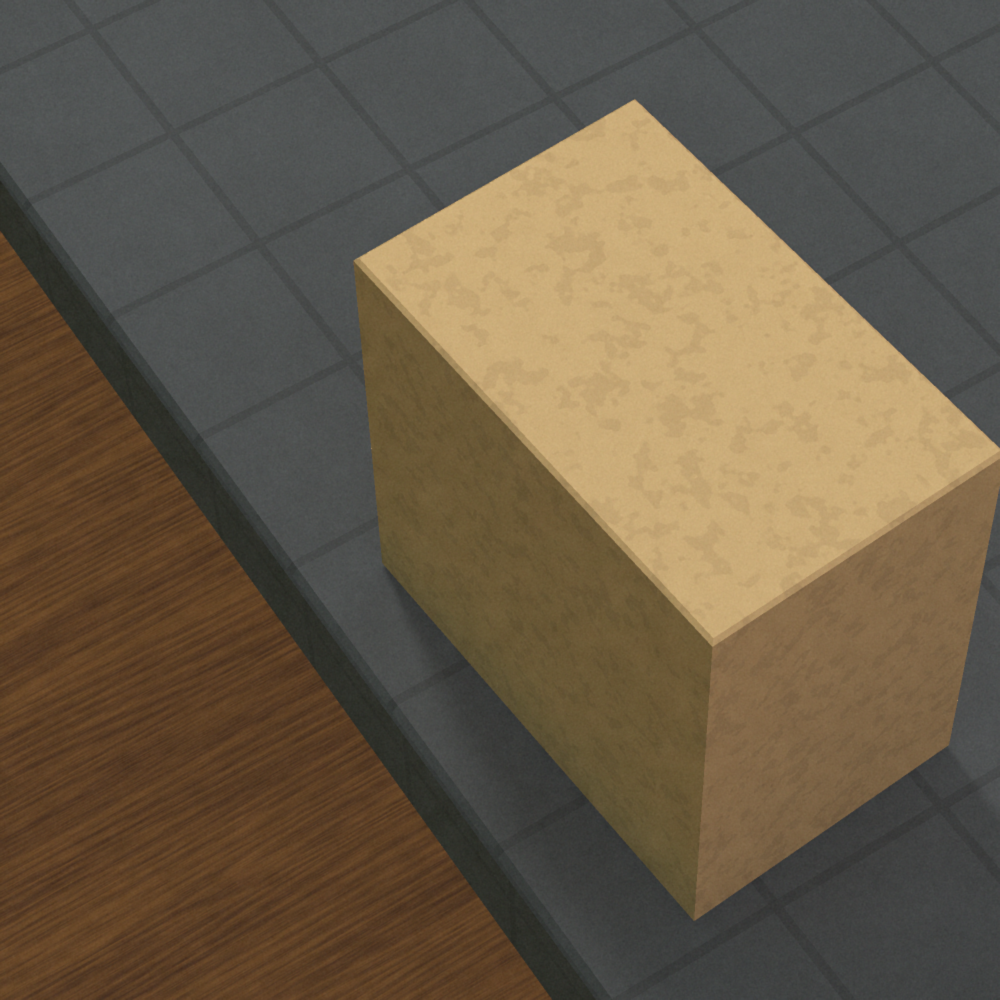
Input: Give the 3D distance separating the box located at (x=672, y=500) and the surface at (x=684, y=194).
Output: It's about 66 millimeters.
Input: Judge whether the surface at (x=401, y=224) lies more than 1000 millimeters away from the camera.
Output: no
Input: In terms of distance to the camera, which is greater: the surface at (x=990, y=574) or the box located at (x=672, y=500)?
Output: The surface at (x=990, y=574) is more distant.
Input: From where this photo was taken, how far away is the surface at (x=627, y=841)?
Output: Estimated at 566 millimeters.
